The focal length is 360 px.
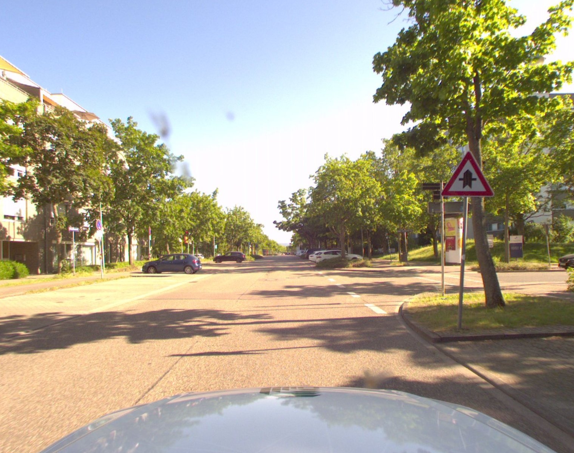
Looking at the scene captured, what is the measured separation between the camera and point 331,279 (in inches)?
724

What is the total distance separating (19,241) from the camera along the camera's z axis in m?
24.1

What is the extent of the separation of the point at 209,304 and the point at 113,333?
3856mm

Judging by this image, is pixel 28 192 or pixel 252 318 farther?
pixel 28 192

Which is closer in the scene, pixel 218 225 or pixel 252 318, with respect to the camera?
pixel 252 318

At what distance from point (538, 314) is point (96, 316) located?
31.7ft

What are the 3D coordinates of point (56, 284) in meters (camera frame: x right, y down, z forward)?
(-10.40, 2.62, 16.33)

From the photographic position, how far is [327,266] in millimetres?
29546

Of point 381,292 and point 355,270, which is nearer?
point 381,292

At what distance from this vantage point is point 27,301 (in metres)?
11.7

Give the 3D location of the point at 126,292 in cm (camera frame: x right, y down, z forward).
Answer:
(-641, 259, 1438)

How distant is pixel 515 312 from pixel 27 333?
31.9ft

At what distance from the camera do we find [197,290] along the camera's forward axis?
560 inches

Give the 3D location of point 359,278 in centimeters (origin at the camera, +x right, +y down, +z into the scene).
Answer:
(382, 270, 1907)

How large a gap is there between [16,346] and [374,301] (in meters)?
8.34

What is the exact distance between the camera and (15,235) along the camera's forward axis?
77.6 feet

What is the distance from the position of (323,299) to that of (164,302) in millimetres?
4839

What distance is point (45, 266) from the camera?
26175 mm

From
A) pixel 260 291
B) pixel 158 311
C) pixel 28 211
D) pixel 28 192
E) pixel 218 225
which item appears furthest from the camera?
pixel 218 225

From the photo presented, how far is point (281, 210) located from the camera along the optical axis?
2569 inches

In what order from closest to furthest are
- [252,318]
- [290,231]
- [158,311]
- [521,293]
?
[252,318] → [158,311] → [521,293] → [290,231]

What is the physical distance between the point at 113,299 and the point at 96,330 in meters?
5.42

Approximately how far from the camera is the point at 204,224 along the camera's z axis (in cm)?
4428
